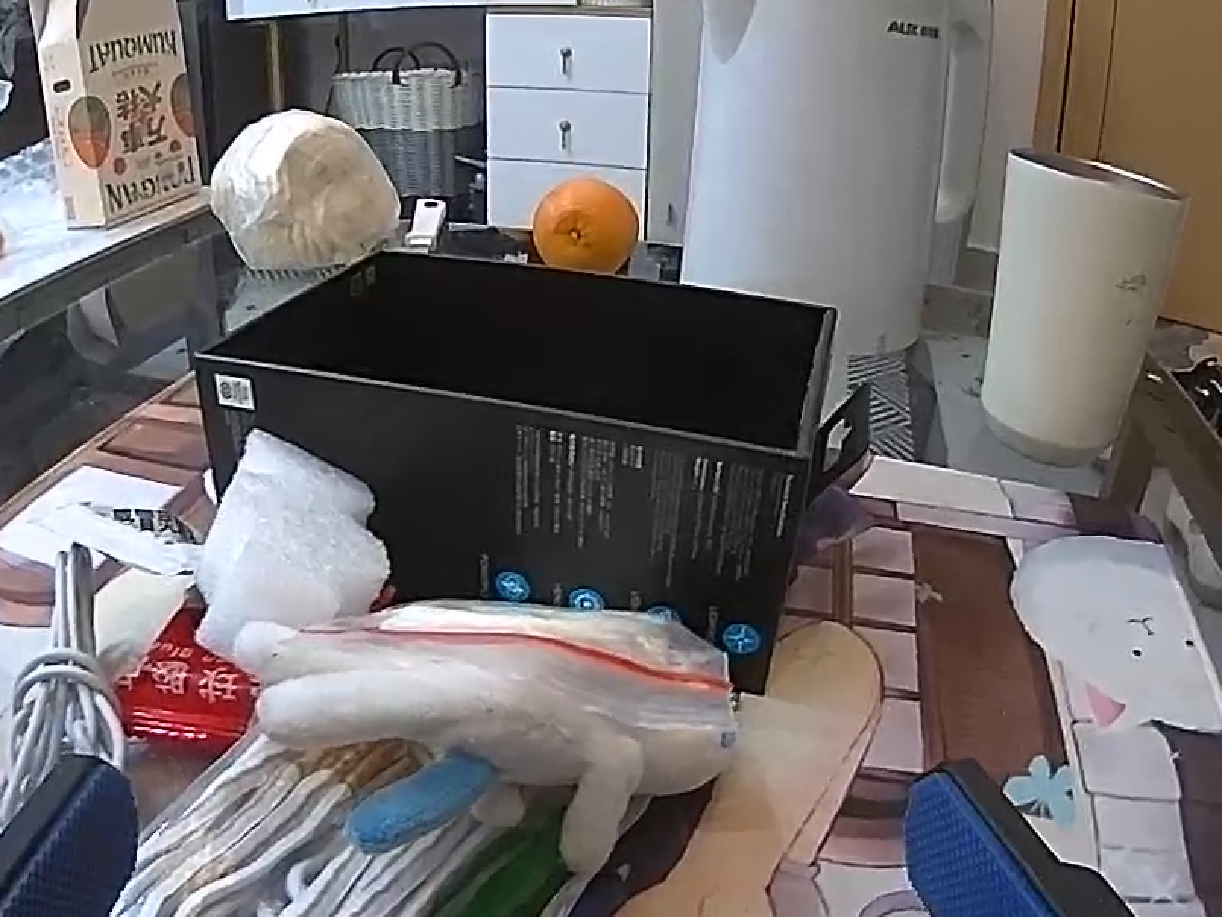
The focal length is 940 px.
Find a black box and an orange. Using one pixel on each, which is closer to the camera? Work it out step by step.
Black box: at (592, 441), depth ≈ 23.0 cm
Orange: at (583, 228), depth ≈ 53.3 cm
Compare the depths: 23.0 < 53.3
Answer: black box
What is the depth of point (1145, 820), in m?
0.199
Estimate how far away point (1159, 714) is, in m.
0.233
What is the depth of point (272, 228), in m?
0.561
